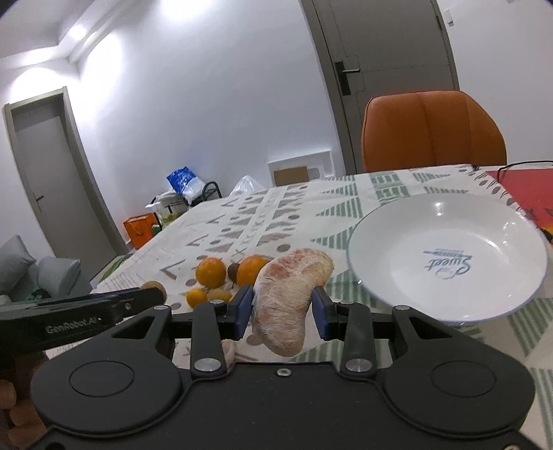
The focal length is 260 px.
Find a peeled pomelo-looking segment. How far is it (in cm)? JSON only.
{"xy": [285, 283], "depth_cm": 13.2}
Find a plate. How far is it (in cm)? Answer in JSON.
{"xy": [461, 258], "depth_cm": 22.4}
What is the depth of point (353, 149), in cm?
164.9
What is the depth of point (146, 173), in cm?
218.0
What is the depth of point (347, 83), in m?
1.441
